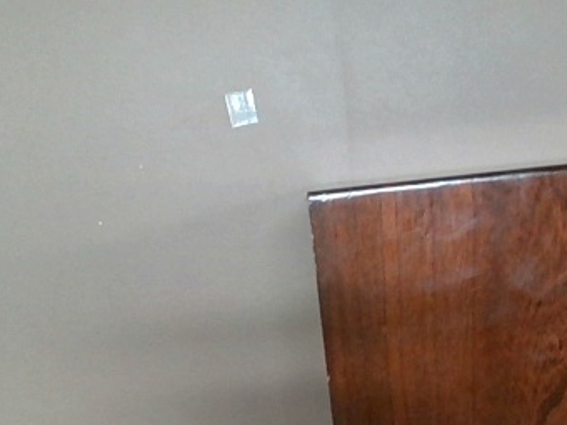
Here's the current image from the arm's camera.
Operator: I'd like the distance from the camera to pixel (454, 290). Use centimeters. No need to be exact.
Robot: Somewhere near 38 centimeters.
Operator: I'd like the distance from the camera to the box located at (546, 405). Use centimeters. No need to be exact.
Robot: Somewhere near 38 centimeters.
Operator: I'd like the distance from the camera to pixel (339, 409). Use centimeters. No need to be exact.
Robot: Somewhere near 39 centimeters.
Operator: I'd like the distance from the camera to pixel (224, 162). Use centimeters. No need to be exact.
Robot: Somewhere near 59 centimeters.
Operator: I'd like the distance from the camera to pixel (434, 407). Use centimeters. No need to be exact.
Robot: Somewhere near 38 centimeters.
